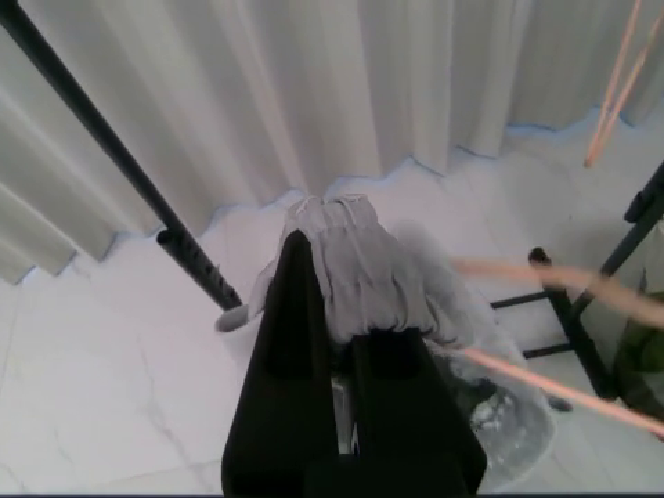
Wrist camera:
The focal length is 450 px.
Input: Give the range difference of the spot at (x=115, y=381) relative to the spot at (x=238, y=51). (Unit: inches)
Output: approximately 9.0 inches
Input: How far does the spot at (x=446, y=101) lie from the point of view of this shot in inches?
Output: approximately 48.1 inches
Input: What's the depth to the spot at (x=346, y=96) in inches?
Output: approximately 48.2 inches
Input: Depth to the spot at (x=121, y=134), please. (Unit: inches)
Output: approximately 43.3 inches
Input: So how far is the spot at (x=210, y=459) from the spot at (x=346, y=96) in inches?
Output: approximately 40.5 inches
